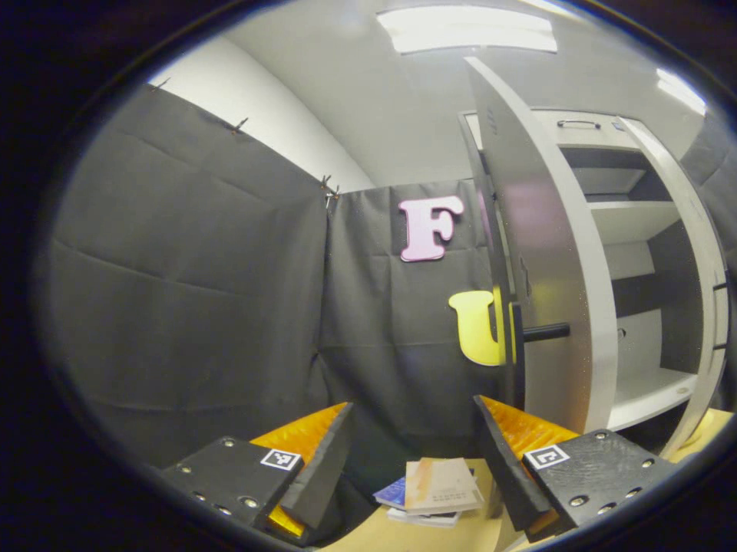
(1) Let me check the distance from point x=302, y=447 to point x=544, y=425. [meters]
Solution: 0.111 meters
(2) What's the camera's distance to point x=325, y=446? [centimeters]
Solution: 8.1 centimeters
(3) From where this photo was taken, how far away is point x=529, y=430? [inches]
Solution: 2.8 inches
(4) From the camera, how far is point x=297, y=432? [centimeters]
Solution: 9.2 centimeters
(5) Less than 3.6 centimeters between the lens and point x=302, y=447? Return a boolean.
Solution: false
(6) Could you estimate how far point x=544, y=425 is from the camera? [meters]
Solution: 0.071 meters
